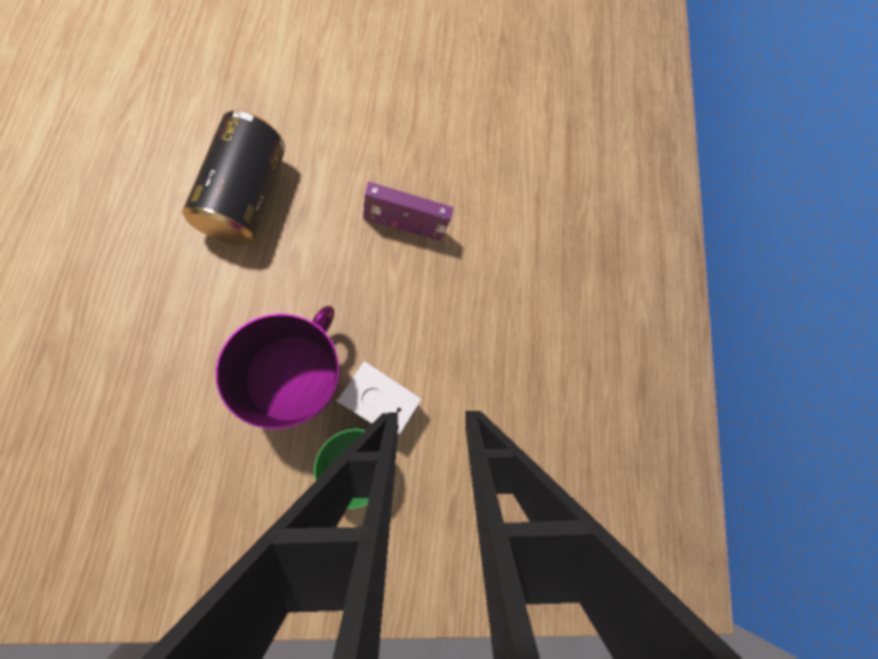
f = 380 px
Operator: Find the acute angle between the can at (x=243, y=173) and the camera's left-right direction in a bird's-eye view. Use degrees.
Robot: 78°
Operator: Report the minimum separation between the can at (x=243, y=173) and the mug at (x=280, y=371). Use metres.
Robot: 0.099 m
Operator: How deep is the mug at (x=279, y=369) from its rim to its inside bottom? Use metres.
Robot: 0.078 m
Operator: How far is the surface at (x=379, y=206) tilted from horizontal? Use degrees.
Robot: 89°
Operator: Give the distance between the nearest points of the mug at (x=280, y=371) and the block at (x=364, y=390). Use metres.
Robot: 0.006 m
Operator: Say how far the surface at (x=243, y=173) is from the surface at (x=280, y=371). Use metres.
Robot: 0.200 m
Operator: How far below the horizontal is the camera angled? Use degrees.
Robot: 72°
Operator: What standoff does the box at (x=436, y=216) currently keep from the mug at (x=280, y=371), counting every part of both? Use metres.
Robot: 0.127 m
